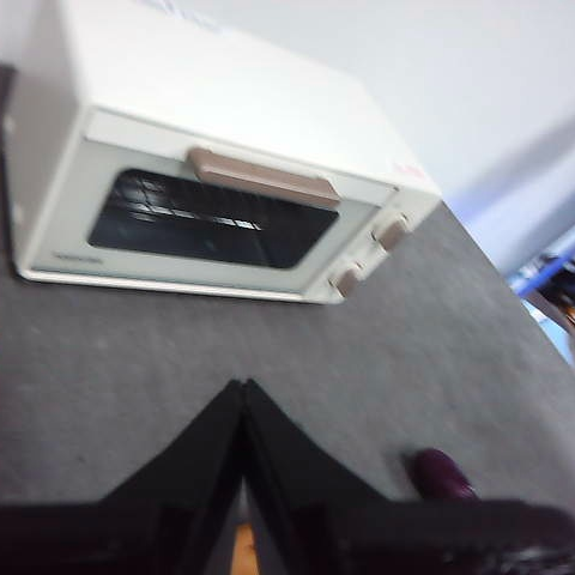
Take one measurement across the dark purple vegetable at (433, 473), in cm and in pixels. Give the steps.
Real size ≈ 4.9 cm
Endpoints: (410, 473), (462, 473)
Size in the image = 462 - 410 = 52 px
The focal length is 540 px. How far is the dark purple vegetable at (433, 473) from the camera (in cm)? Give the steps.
Depth = focal length × real size / size in the image = 540 × 4.9 / 52 = 50.9 cm
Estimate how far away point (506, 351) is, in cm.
82.0
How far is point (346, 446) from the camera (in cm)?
53.6
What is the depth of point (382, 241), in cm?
54.5
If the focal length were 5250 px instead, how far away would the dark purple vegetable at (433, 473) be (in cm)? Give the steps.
Depth = focal length × real size / size in the image = 5250 × 4.9 / 52 = 494.7 cm
